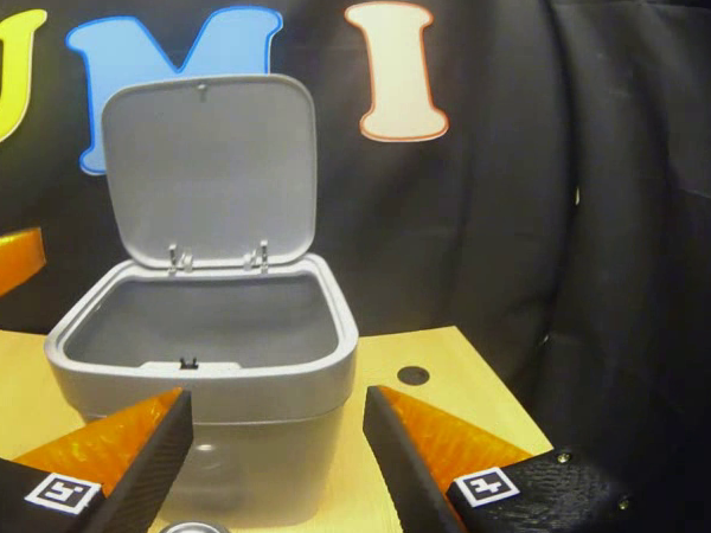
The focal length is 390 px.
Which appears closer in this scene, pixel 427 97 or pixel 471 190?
pixel 427 97

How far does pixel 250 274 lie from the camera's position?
34.1cm

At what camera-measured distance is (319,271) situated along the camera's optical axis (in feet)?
1.096

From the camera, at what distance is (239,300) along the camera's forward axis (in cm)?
35.6

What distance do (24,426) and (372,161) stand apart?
0.703 m

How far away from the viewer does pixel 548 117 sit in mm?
628

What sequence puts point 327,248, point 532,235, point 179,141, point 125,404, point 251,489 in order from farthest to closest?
point 532,235 → point 327,248 → point 179,141 → point 251,489 → point 125,404

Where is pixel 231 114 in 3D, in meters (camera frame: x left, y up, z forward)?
(0.100, 0.145, 0.284)

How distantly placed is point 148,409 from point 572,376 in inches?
33.23

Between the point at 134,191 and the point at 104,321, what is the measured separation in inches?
5.31

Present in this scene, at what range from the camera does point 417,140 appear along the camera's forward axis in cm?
60.5

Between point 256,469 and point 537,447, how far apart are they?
0.402 metres

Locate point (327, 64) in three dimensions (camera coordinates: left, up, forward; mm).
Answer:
(29, 357, 519)

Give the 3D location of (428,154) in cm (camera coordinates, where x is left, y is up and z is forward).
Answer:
(-13.1, 21.2, 61.9)

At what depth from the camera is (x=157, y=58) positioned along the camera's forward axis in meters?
0.425

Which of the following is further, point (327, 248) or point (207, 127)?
point (327, 248)

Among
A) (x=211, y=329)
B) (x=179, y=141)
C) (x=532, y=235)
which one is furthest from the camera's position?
(x=532, y=235)

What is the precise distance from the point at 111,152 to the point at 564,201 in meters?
0.778

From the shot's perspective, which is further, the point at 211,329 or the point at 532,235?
the point at 532,235

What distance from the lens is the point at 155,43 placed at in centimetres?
41.4

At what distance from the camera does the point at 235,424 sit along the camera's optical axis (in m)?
0.188

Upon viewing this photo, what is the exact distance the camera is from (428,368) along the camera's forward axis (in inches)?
24.30

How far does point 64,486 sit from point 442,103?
0.690 meters
